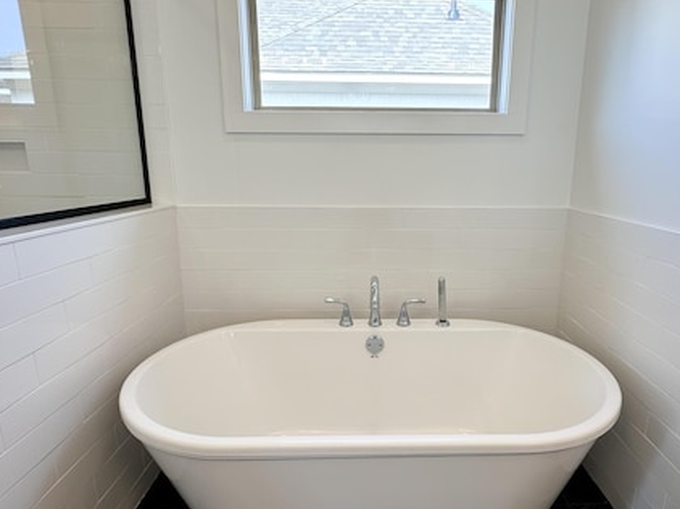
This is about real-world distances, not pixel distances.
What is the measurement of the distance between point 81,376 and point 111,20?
1.33m

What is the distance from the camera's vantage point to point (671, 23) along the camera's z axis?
1153 millimetres

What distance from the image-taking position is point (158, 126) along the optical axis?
1846 millimetres

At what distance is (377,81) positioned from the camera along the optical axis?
186 centimetres

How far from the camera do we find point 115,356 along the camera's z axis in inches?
59.9

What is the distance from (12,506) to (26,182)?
1.02 m

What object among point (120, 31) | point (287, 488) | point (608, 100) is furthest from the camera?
point (120, 31)

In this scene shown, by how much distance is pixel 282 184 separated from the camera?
1857 millimetres

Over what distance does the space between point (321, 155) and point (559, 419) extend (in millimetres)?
1395

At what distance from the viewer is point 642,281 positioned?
1277 mm

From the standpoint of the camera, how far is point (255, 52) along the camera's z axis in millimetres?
1873

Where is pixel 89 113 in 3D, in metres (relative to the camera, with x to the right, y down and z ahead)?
(-0.94, -0.54, 1.75)

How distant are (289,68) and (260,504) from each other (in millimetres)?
1652

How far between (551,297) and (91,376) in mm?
1819

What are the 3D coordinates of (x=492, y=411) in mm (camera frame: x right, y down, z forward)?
(644, 653, 1678)

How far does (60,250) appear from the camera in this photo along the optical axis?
128cm

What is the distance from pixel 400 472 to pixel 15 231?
3.87 ft

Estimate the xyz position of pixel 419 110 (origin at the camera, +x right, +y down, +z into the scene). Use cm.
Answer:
(35, -60, 173)

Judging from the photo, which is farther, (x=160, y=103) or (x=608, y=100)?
(x=160, y=103)

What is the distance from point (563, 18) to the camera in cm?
162

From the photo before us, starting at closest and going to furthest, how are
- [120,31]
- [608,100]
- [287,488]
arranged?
[287,488] < [608,100] < [120,31]

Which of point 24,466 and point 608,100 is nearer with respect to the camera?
point 24,466

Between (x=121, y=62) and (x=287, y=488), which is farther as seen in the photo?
(x=121, y=62)
